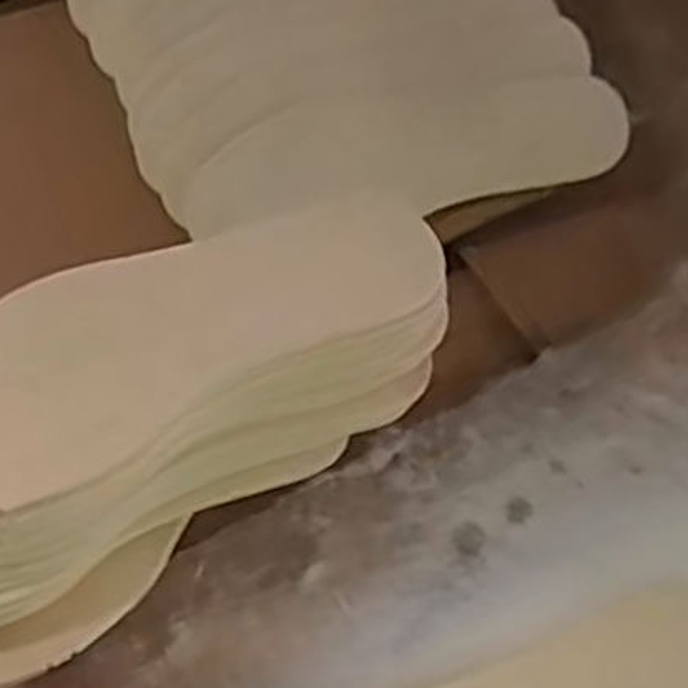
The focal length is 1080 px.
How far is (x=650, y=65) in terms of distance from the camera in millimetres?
769

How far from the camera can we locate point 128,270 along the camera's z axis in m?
0.48

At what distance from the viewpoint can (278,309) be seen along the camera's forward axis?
48.2 centimetres

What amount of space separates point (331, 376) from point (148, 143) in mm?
220

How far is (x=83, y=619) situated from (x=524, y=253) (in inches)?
13.48

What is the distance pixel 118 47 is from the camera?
25.71 inches

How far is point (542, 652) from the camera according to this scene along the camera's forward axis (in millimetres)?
558

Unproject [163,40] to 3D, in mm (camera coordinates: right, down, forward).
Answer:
(-109, -182, 648)

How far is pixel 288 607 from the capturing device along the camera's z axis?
0.57m

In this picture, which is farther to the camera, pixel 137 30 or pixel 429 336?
pixel 137 30

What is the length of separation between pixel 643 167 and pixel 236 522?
0.35 m

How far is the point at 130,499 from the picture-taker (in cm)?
49.6

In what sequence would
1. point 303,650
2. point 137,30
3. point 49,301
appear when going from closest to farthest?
1. point 49,301
2. point 303,650
3. point 137,30

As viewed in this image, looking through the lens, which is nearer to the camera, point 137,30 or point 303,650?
point 303,650

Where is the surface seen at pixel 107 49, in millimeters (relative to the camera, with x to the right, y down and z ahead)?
(-145, -181, 657)

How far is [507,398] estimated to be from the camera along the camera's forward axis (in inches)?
24.12

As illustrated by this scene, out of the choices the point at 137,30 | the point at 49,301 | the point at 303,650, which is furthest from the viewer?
the point at 137,30

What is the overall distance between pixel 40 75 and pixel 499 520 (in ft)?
1.30

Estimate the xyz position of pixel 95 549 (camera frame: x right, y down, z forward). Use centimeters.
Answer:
(-12.0, 9.9, 51.0)

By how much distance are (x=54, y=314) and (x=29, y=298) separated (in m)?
0.02

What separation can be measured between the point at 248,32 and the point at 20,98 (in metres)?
0.16

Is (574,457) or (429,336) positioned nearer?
(429,336)

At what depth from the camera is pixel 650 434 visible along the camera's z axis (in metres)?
0.61
